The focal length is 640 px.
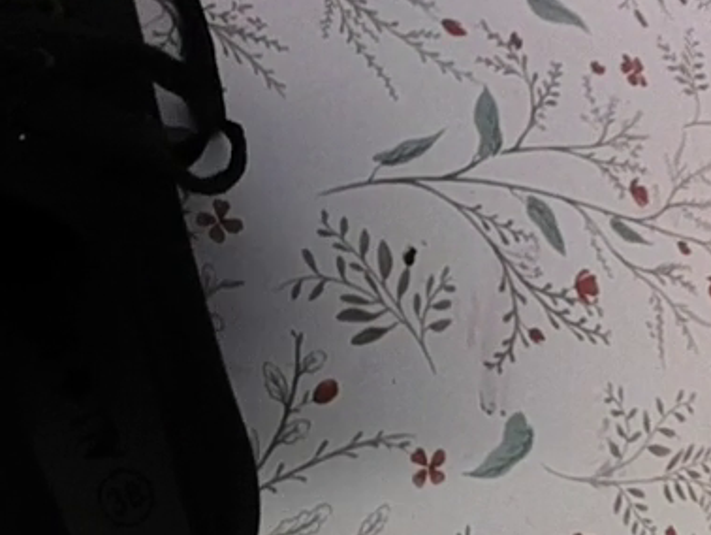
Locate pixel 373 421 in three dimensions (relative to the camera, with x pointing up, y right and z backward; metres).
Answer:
(-0.043, 0.005, -0.179)

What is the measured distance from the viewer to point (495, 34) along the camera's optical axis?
0.762 feet

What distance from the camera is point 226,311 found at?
0.171 m

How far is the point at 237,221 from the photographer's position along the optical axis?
0.178m

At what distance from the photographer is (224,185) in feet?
0.588

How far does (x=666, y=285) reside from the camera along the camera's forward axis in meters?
0.235

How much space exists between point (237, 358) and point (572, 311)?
0.382 ft

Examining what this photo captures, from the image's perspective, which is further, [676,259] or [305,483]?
[676,259]

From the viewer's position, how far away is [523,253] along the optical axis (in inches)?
8.32

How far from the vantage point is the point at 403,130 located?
20.6 cm

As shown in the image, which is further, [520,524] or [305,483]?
[520,524]

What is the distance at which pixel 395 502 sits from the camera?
0.175 meters

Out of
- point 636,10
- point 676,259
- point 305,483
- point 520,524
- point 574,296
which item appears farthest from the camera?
point 636,10

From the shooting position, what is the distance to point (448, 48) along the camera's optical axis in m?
0.222

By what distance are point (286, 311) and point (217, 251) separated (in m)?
0.026

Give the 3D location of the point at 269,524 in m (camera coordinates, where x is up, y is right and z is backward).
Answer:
(-0.069, -0.023, -0.161)

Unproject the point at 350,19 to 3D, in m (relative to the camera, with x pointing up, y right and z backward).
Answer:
(0.085, -0.001, -0.209)

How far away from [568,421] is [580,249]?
61 millimetres

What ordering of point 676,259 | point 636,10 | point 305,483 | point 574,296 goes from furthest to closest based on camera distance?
point 636,10
point 676,259
point 574,296
point 305,483

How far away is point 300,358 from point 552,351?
8.7 cm

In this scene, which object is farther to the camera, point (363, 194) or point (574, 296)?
point (574, 296)

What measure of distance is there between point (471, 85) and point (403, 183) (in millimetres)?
51
